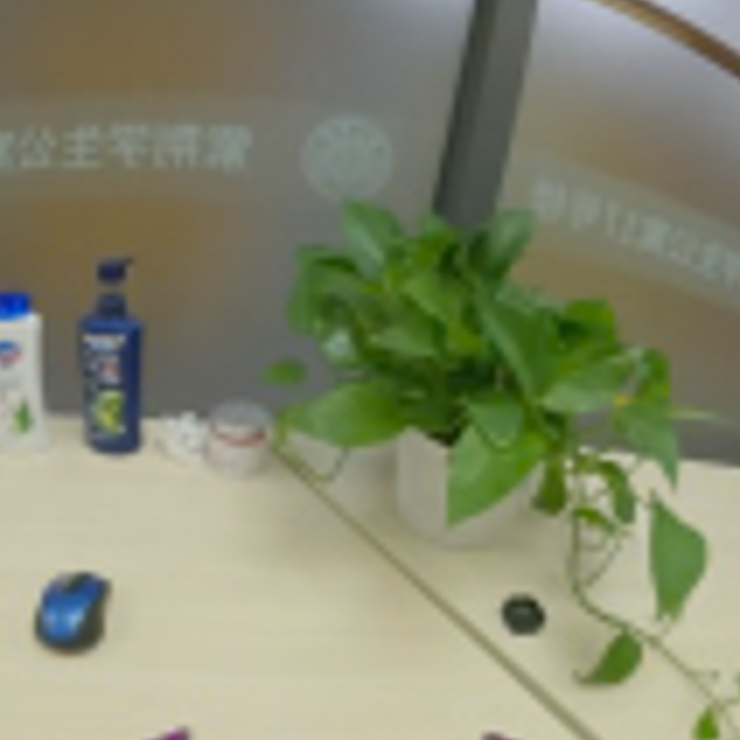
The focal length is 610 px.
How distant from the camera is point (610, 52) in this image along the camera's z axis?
0.782m

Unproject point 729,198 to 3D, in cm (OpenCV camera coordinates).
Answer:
(62.4, -34.0, 91.0)

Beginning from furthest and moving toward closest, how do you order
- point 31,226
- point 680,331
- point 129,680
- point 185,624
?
point 680,331, point 31,226, point 185,624, point 129,680

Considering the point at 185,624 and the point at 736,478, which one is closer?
the point at 185,624

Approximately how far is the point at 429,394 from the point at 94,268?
523mm

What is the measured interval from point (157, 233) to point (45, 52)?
33.0 centimetres

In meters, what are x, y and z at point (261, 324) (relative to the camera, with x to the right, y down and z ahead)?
(-0.155, -0.070, 0.880)

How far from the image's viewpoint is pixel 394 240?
1.950 ft

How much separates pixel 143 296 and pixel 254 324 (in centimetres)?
16.7

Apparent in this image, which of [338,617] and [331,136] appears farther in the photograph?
[331,136]

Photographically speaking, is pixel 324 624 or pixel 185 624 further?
pixel 324 624

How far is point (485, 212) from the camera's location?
2.568 ft

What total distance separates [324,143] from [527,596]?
61.9cm

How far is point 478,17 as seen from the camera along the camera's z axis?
2.378 feet

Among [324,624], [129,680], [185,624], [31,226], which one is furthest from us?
[31,226]

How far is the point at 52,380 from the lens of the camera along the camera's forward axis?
85.2 centimetres

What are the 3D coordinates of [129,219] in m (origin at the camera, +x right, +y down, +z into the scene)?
(-0.322, -0.221, 0.783)

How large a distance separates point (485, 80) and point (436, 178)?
0.171 metres

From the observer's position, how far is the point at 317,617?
53.2 cm

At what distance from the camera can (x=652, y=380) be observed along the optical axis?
1.885 feet

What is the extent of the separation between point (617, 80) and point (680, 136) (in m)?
0.145

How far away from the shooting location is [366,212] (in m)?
0.608

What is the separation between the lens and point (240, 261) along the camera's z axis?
83.6 cm
